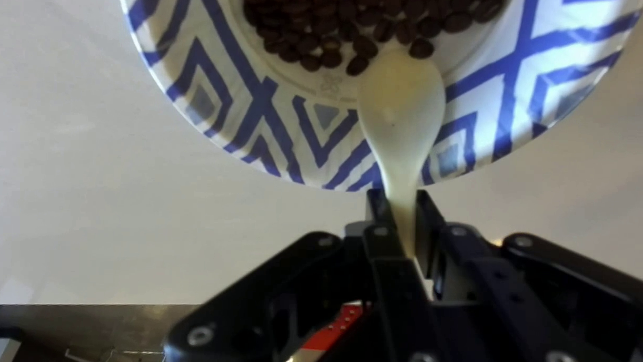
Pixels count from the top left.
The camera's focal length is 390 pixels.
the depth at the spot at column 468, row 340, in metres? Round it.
About 0.08 metres.
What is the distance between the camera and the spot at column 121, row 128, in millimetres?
About 204 millimetres.
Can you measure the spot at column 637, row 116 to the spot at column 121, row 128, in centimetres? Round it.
About 25 centimetres.
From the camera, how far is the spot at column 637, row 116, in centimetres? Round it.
About 18 centimetres.
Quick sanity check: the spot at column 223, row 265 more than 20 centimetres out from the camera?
Yes.
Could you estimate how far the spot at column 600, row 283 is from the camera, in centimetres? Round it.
About 10 centimetres.
